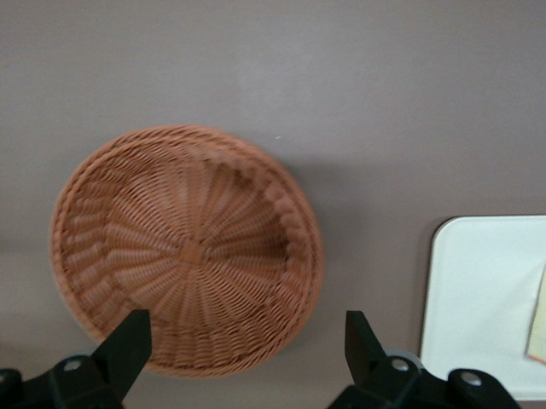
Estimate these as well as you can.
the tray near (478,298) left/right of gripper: Right.
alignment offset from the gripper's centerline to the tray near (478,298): Right 275 mm, down 106 mm.
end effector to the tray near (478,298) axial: 245 mm.
